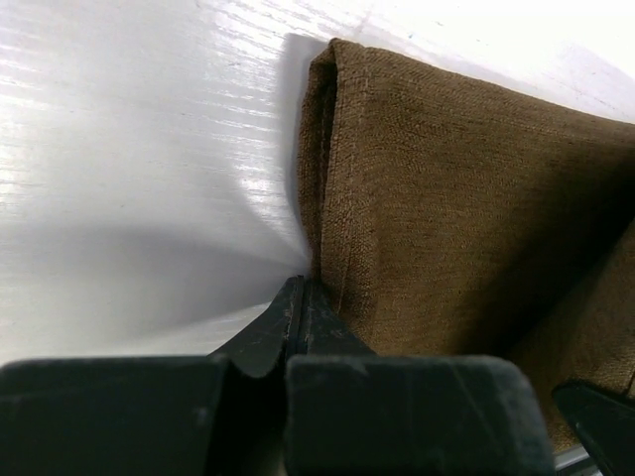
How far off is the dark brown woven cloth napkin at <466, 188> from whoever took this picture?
14.7 centimetres.
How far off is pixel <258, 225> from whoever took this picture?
13.1 centimetres.
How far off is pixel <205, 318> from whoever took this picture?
13.9 centimetres.
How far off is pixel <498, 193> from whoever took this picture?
15.3 centimetres.
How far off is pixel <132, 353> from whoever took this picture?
13.3 centimetres.
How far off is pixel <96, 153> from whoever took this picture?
10.0 centimetres.
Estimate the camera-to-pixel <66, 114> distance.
9.4 centimetres.
